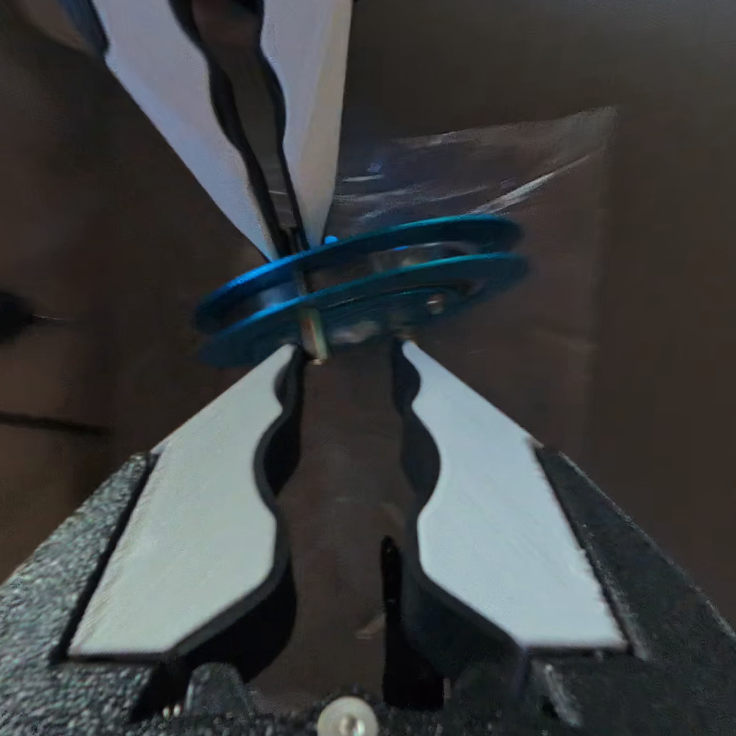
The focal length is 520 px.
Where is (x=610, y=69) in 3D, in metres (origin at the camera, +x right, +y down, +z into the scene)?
(0.101, -0.123, 0.229)

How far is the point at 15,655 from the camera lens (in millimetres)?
58

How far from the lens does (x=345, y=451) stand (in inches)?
10.09

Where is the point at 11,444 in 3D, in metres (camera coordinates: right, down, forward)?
(-0.205, 0.046, 0.289)

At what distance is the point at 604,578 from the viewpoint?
0.230 feet

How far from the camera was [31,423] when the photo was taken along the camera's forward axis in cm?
29.9

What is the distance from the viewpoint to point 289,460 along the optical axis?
108 millimetres

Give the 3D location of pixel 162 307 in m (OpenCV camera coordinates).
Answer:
(-0.116, -0.032, 0.289)

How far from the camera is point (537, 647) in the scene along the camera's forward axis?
0.201 feet

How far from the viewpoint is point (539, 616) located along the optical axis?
6.5 cm

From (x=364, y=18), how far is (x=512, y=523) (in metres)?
0.265

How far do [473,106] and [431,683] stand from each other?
0.885ft

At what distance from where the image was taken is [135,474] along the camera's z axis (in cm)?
8.6

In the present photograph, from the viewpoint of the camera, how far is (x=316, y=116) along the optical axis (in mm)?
134
